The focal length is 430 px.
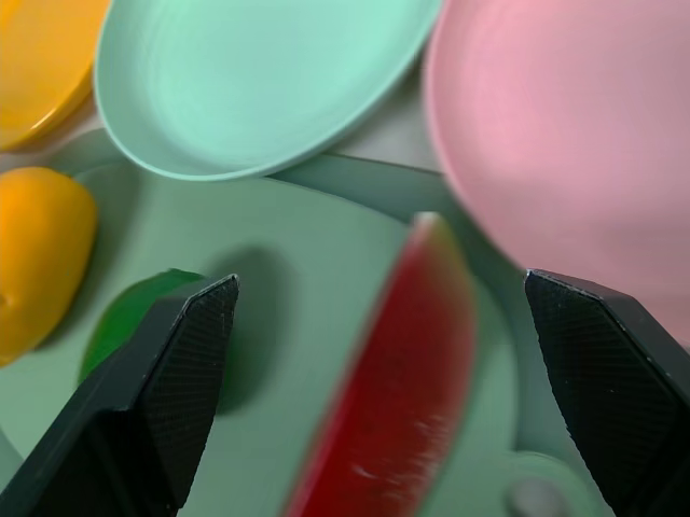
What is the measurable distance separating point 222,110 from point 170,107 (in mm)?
34

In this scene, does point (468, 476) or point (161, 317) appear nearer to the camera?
point (161, 317)

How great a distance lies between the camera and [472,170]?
14.9 cm

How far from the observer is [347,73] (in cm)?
19.7

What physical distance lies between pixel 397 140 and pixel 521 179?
0.179 ft

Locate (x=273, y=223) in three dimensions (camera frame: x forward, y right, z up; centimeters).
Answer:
(19.5, -3.0, 1.6)

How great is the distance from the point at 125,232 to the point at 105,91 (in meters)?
0.076

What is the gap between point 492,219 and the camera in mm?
139

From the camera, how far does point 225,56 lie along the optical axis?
232 mm

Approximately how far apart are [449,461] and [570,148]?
11.9 cm

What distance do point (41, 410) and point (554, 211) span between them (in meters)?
0.262

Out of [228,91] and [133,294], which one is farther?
[228,91]

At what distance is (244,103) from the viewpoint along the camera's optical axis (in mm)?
218

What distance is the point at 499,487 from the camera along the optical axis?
13.9 centimetres

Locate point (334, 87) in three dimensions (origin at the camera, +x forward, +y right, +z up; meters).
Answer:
(0.198, -0.002, 0.079)

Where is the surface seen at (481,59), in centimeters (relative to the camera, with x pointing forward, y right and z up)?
(17.1, 5.7, 8.0)

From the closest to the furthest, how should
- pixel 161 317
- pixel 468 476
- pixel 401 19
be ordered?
1. pixel 161 317
2. pixel 468 476
3. pixel 401 19

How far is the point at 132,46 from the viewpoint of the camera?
0.820ft

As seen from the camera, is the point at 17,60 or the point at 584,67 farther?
the point at 17,60

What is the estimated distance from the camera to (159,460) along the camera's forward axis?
0.062 metres

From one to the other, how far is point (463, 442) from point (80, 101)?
29.3 centimetres

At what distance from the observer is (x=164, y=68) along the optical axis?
244 millimetres

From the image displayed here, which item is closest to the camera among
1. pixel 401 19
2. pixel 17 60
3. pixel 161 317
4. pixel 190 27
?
pixel 161 317
